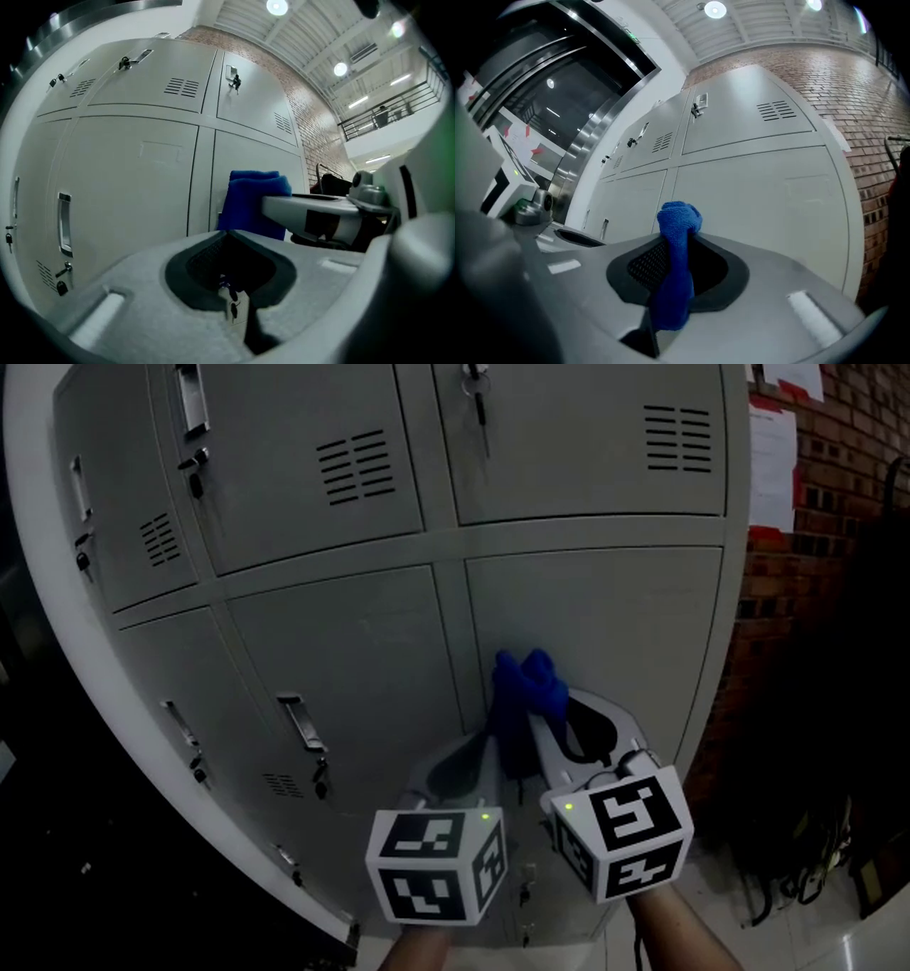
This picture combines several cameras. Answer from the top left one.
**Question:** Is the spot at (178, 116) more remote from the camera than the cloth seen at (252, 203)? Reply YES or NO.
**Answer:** YES

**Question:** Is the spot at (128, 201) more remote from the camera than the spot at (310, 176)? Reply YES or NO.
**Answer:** NO

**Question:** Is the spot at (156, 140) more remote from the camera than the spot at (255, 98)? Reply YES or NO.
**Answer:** NO

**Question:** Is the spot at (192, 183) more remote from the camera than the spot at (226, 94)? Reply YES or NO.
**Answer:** NO

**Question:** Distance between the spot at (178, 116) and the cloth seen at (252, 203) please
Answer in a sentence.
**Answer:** That's roughly 19.2 cm.

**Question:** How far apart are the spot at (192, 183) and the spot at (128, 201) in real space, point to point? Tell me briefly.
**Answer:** Roughly 9.8 cm in a straight line.

